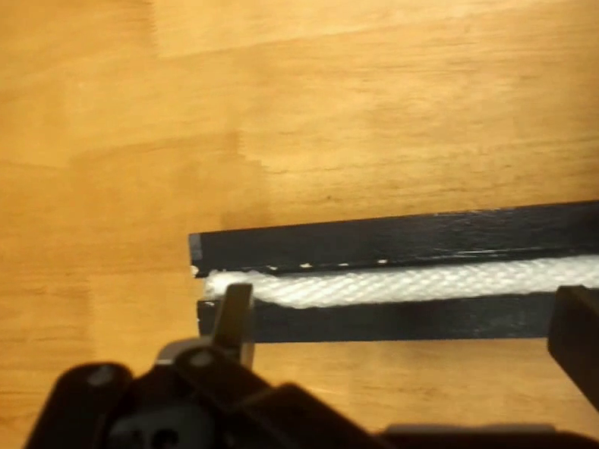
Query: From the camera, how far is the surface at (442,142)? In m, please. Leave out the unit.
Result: 0.35
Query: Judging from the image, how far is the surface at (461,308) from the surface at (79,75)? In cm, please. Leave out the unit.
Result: 32
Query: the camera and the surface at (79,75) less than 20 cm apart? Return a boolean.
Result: false
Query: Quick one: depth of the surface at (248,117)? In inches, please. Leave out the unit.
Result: 15
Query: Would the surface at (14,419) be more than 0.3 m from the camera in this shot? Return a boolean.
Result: true
